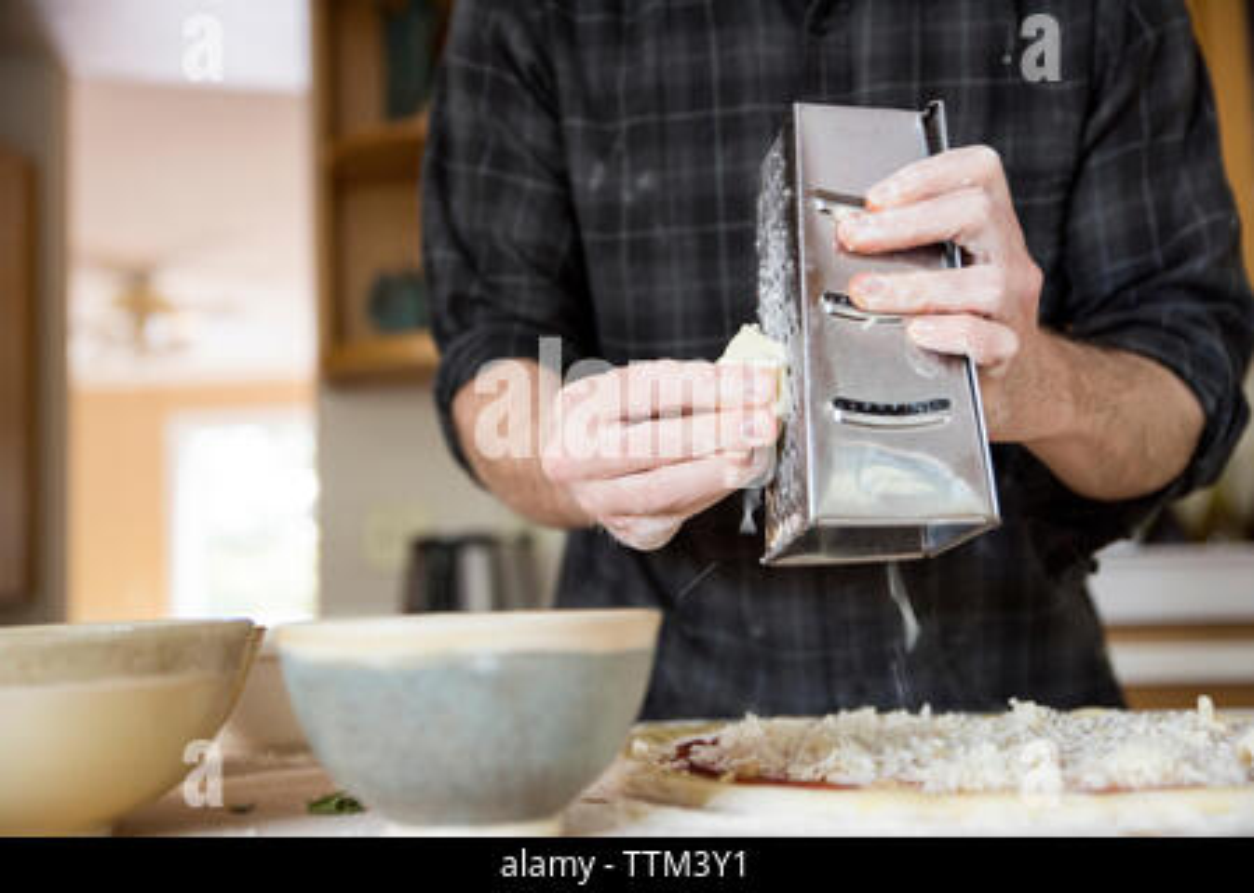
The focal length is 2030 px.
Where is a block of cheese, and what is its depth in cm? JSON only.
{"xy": [761, 355], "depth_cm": 95.9}
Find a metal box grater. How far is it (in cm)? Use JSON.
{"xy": [858, 366], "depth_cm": 92.4}
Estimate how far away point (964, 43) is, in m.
1.231
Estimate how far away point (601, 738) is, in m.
0.840
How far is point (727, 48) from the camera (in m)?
1.376
